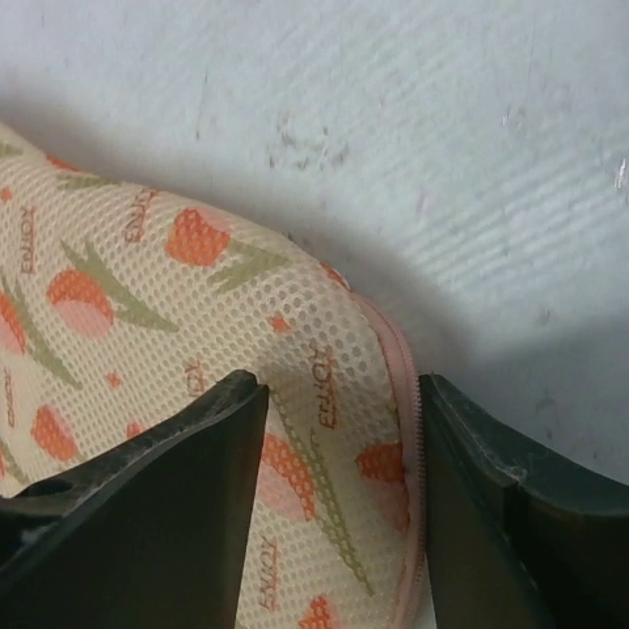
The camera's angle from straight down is 38 degrees.
